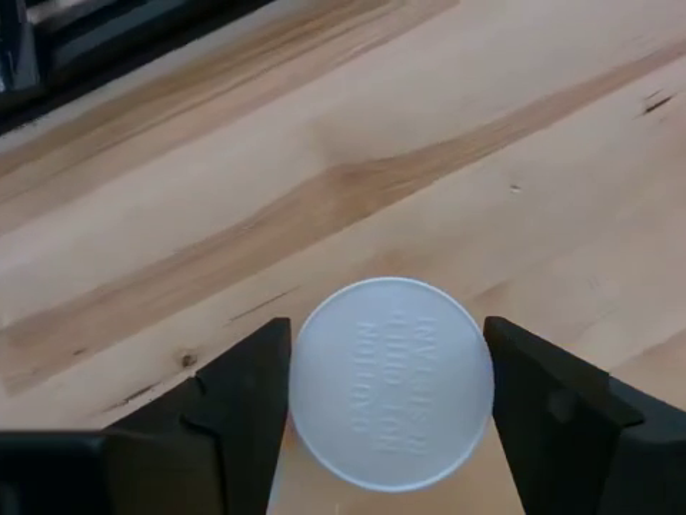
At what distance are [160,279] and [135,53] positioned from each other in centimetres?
8.5

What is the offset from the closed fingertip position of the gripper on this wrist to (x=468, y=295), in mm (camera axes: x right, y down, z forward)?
(34, -6, 57)

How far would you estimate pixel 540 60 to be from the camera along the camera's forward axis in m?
0.181

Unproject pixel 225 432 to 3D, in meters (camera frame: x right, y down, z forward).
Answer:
(-0.016, 0.024, 0.064)

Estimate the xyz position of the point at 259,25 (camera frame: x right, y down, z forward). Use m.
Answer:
(-0.034, -0.093, 0.186)

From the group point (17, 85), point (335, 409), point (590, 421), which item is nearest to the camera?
point (590, 421)

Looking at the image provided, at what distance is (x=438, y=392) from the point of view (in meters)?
0.094

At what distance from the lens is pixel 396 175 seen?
17.5 centimetres

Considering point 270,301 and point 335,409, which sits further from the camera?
point 270,301

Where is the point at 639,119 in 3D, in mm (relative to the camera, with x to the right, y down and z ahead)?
(114, -53, 175)

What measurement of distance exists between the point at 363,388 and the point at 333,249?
0.268 feet

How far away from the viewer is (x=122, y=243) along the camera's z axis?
0.569 ft

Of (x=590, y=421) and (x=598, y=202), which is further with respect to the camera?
(x=598, y=202)

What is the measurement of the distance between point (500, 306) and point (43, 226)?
173mm

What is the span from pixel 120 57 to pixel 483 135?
138 mm

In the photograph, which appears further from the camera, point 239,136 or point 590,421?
point 239,136

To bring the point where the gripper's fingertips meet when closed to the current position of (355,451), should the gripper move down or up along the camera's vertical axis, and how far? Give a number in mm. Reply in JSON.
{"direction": "down", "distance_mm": 19}

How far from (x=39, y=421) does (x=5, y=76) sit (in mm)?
121

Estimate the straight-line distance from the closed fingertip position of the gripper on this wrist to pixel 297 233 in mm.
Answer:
75

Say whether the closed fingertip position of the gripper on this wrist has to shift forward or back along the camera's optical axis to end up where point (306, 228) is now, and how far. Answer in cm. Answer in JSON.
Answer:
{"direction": "forward", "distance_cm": 6.3}

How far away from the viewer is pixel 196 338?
167 mm

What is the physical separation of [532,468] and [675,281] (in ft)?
0.409

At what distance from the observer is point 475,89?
179 millimetres

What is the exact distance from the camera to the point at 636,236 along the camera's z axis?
0.168m

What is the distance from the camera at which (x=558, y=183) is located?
0.565 feet

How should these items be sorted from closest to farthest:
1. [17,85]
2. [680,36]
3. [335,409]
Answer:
[335,409]
[17,85]
[680,36]

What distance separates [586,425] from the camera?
6.5 cm
